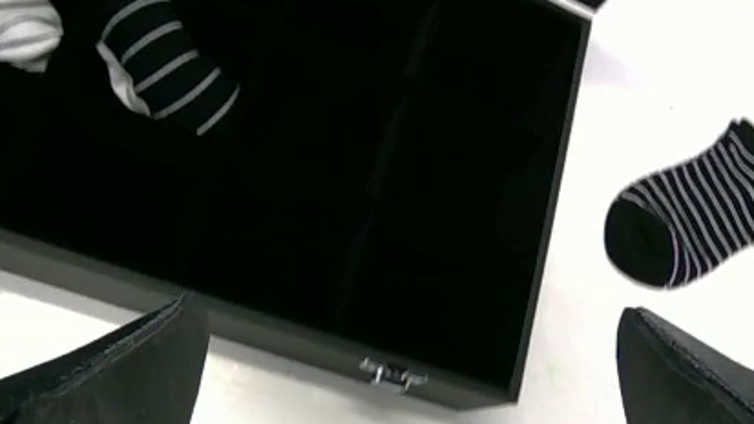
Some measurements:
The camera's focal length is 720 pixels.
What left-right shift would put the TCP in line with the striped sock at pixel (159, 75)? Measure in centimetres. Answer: 13.8 cm left
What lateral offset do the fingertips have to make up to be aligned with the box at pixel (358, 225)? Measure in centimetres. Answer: 4.2 cm left
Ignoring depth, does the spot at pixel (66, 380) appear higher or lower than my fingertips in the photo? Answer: lower
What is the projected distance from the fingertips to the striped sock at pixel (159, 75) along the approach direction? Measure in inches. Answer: 8.2 in
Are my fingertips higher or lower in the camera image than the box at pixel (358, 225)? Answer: lower
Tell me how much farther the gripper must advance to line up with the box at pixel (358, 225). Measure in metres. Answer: 0.182 m
